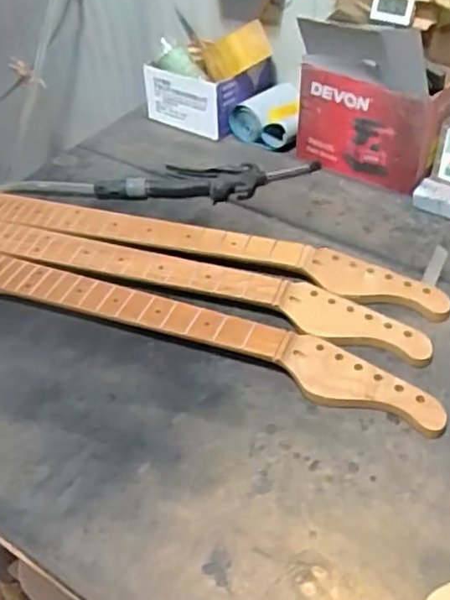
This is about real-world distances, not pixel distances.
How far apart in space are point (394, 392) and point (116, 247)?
38.9 centimetres

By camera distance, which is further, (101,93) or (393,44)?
(101,93)

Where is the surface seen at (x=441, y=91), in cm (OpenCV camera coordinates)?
(27.7, -26.4, 81.2)

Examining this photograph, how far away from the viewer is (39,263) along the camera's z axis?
31.41 inches

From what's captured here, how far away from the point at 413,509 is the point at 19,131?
1.388 m

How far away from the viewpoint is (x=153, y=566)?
0.531 meters

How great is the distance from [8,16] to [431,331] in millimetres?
992

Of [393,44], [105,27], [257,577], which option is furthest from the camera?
[105,27]

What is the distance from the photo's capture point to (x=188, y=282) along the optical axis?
2.498ft

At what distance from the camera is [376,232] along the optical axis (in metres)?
0.843

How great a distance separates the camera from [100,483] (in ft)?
1.950

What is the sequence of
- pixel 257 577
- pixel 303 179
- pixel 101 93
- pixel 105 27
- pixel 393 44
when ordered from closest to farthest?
1. pixel 257 577
2. pixel 393 44
3. pixel 303 179
4. pixel 105 27
5. pixel 101 93

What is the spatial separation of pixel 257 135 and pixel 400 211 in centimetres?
26.5

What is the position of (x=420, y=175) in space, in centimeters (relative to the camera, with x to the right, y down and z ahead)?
(27.8, -17.5, 89.6)

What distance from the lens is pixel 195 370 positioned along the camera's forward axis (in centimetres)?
68.6

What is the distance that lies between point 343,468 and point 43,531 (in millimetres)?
279

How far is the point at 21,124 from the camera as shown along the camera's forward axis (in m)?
1.595

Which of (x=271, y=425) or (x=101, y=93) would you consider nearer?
(x=271, y=425)

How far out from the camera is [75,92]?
144.1 centimetres

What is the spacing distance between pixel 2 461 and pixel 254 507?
24.7cm

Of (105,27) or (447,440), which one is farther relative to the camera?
(105,27)

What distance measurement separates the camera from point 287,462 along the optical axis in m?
0.599

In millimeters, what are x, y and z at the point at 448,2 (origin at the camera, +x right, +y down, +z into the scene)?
(282, -372, 805)
